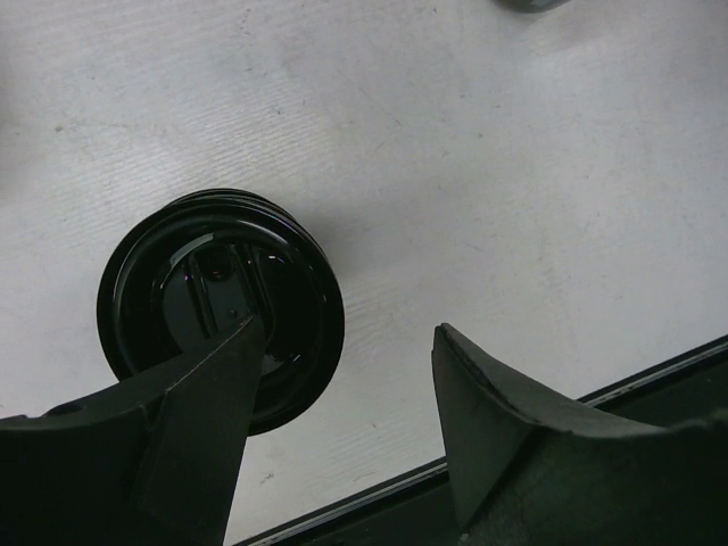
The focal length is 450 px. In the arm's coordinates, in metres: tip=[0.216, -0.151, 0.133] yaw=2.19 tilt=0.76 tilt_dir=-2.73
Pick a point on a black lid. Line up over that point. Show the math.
Black lid: at (221, 256)
Where the gripper would land: (337, 312)
Error right in the image ≈ -0.045 m
Error up in the image ≈ 0.021 m
Image right, in the arm's axes = (cos(yaw), sin(yaw)) = (cos(2.19), sin(2.19)) = (-0.580, 0.814)
Image up, in the arm's axes = (-sin(yaw), cos(yaw)) = (-0.814, -0.580)
Move = error right × image right + error up × image up = -0.045 × (-0.580, 0.814) + 0.021 × (-0.814, -0.580) = (0.009, -0.049) m
New position = tip + move = (0.216, -0.151) + (0.009, -0.049) = (0.225, -0.200) m
Length of the move = √(0.009² + (-0.049)²) = 0.050 m
Lined up before moving (within 0.02 m)? 0.050 ≥ 0.02, so no
